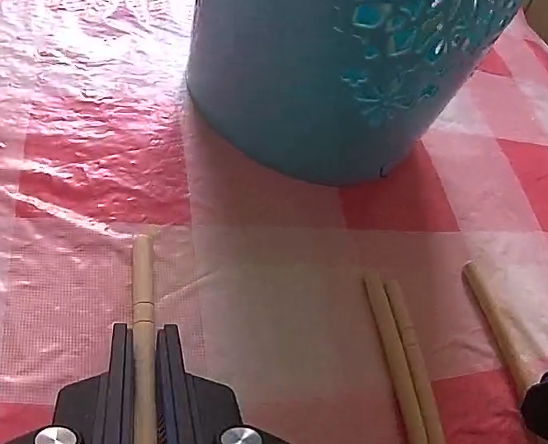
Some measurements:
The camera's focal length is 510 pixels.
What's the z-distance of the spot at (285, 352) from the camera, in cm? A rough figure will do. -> Roughly 14 centimetres.
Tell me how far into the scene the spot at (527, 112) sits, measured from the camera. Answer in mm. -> 276 millimetres.
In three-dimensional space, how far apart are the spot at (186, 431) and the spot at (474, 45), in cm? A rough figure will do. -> Looks like 13 centimetres.
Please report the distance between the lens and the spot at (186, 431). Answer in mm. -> Roughly 82 millimetres.
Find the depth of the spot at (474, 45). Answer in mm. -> That's 140 millimetres.
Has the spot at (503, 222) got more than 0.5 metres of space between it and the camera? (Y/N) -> N
